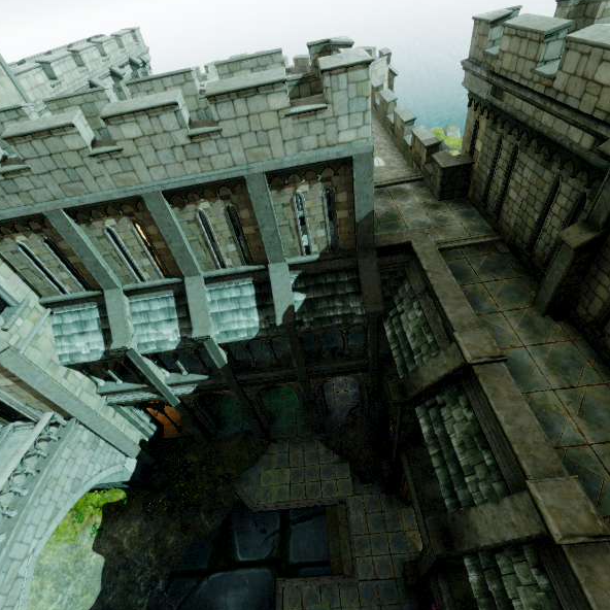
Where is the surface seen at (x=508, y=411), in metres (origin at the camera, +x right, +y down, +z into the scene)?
(4.39, 2.30, 7.25)

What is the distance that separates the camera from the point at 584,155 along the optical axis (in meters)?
7.70

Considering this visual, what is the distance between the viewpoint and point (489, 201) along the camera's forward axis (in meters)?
12.5

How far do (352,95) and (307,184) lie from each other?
8.81ft

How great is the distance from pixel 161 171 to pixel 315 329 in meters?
7.40

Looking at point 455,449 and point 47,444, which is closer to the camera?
point 455,449

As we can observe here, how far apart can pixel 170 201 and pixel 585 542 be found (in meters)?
12.2

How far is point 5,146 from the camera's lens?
1173 cm

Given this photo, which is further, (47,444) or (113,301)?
(47,444)

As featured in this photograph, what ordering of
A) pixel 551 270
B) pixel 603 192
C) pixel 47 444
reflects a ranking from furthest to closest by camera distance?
1. pixel 47 444
2. pixel 551 270
3. pixel 603 192

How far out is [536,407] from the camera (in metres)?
7.89

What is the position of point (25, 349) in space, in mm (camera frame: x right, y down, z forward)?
(-10265, 1641, 11889)

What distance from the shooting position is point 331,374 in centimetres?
1499

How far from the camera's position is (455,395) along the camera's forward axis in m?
8.94

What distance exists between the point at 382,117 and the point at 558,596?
23.5m

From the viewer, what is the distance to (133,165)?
9.19 meters

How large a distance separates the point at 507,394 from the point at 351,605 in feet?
40.3

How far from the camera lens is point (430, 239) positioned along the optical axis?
38.4 feet

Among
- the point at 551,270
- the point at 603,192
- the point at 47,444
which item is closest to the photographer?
the point at 603,192

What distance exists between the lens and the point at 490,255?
11690 millimetres

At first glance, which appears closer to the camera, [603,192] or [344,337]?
[603,192]

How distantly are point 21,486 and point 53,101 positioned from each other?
13.7m

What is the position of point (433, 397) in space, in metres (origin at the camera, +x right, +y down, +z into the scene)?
(3.65, 2.62, 9.52)
